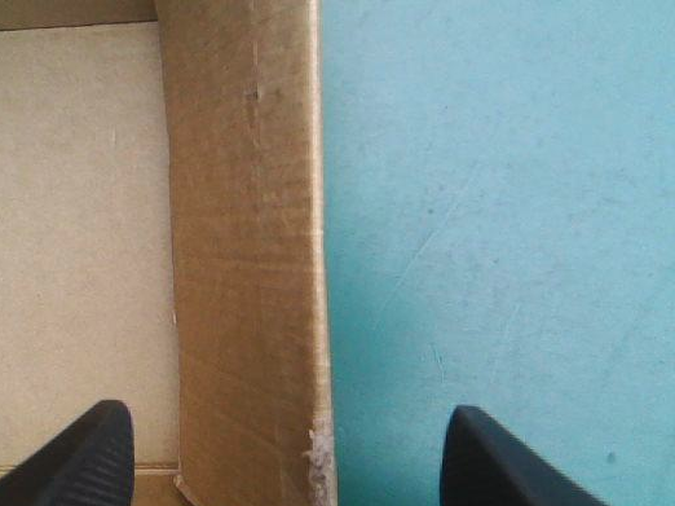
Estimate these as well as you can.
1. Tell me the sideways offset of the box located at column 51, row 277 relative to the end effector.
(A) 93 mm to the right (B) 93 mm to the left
B
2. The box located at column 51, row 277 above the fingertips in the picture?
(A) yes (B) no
A
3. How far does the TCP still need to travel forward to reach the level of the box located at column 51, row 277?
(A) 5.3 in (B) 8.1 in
A
